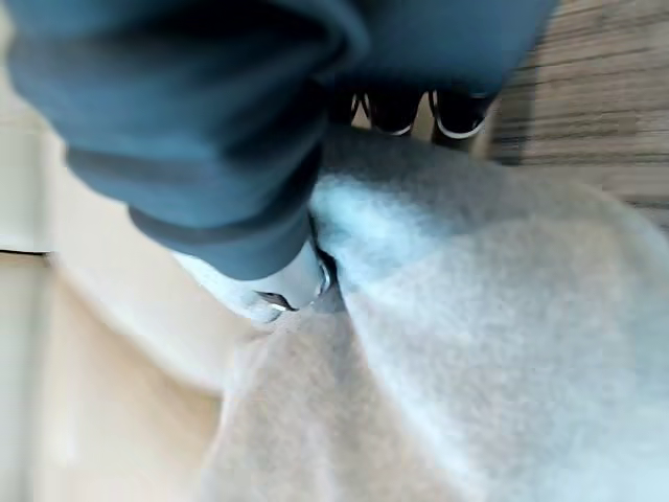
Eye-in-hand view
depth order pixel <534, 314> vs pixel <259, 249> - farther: pixel <534, 314>
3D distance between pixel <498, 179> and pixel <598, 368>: 7.0 cm
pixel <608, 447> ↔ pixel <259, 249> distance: 12.3 cm
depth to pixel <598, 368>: 10.5 cm
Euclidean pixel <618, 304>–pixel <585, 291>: 1.1 cm
